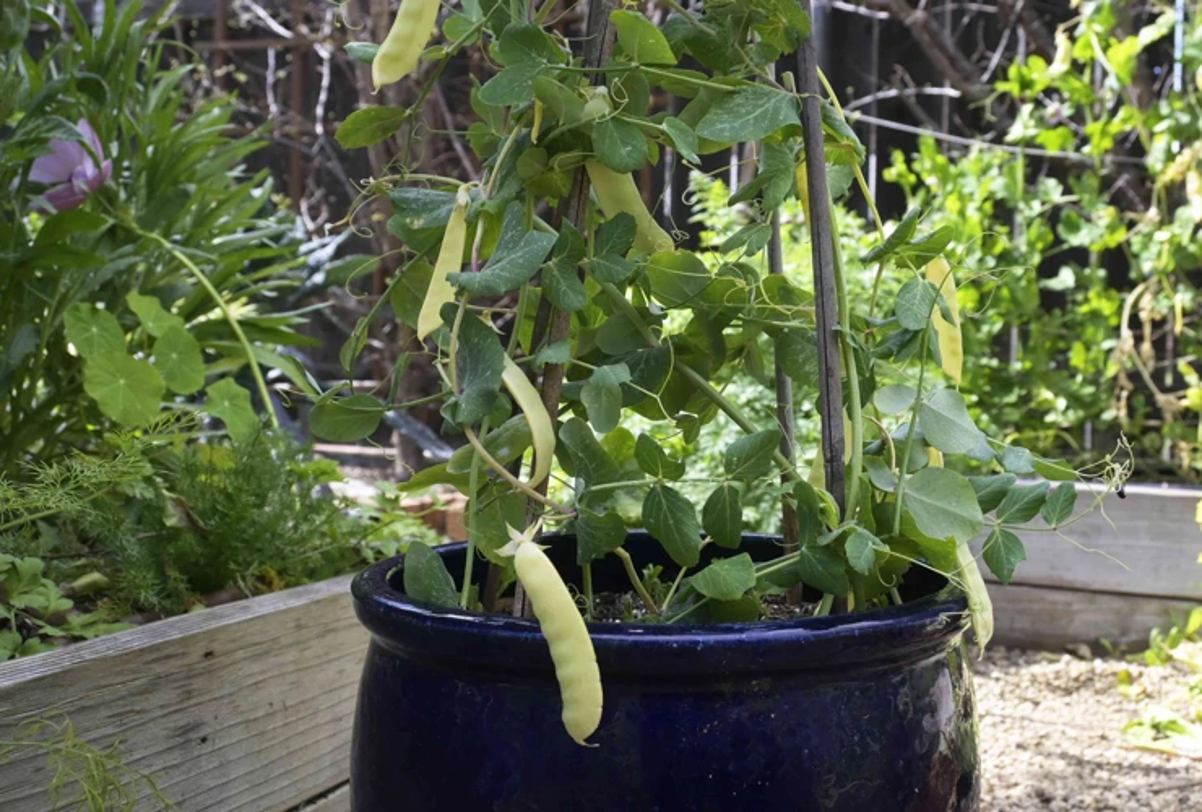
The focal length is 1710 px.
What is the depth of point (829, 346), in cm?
107.9
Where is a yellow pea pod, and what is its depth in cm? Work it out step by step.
Pixel: (561, 635)
Opposite edges: (525, 533), (593, 731)
Apparent size = √((593 − 525)² + (731 − 533)²) = 209 px
Real size ≈ 11.4 cm
Distance = focal length × real size / apparent size = 1710 × 11.4 / 209 = 93.3 cm
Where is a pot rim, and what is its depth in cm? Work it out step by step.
Pixel: (658, 639)
Opposite edges: (361, 619), (955, 639)
Apparent size = √((955 − 361)² + (639 − 619)²) = 594 px
Real size ≈ 33.4 cm
Distance = focal length × real size / apparent size = 1710 × 33.4 / 594 = 96.2 cm
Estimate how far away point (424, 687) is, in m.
1.008
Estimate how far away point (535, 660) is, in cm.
95.7
